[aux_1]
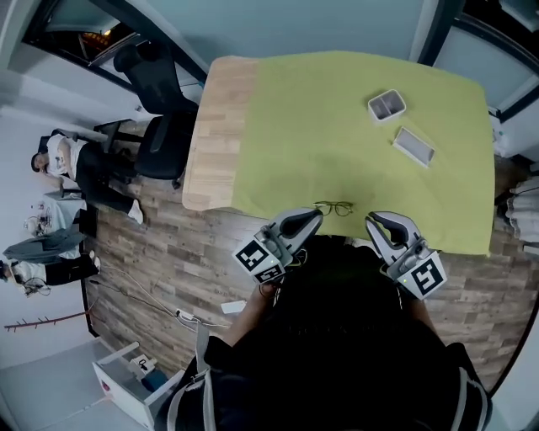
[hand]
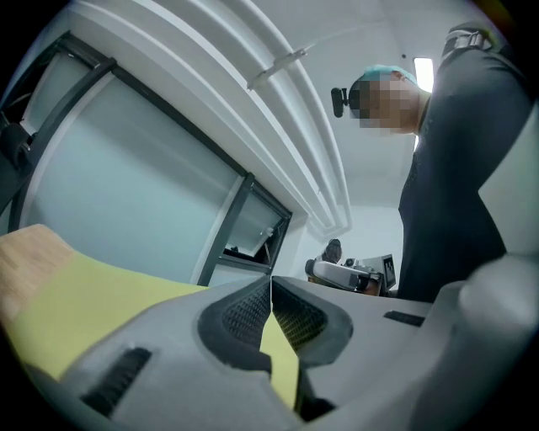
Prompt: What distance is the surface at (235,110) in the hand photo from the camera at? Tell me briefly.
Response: 791mm, roughly.

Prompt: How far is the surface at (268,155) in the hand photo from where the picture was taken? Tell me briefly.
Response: Approximately 1100mm.

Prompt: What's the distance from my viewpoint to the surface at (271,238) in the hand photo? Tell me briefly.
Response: It's roughly 1888mm from the lens.

